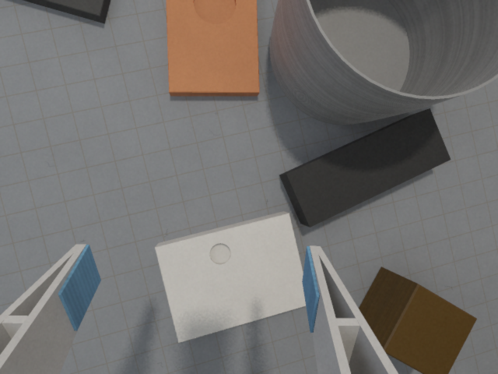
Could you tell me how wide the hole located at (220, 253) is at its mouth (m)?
Approx. 0.016 m
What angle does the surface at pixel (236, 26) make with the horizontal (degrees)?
Approx. 0°
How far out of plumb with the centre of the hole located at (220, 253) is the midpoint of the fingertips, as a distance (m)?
Approx. 0.028 m
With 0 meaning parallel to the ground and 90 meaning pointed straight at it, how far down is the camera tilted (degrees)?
Approx. 83°
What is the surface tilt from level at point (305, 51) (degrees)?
Approx. 89°
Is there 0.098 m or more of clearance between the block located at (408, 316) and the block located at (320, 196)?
No
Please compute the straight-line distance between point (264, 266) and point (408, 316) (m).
Approx. 0.105 m
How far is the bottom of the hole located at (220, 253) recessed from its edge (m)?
Approx. 0.004 m
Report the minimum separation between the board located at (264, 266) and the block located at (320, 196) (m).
Approx. 0.009 m
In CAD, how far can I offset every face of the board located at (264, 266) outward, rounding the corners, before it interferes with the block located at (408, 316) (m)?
Approx. 0.046 m
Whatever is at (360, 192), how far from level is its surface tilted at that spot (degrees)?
Approx. 0°
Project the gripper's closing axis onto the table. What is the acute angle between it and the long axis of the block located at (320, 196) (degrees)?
Approx. 25°
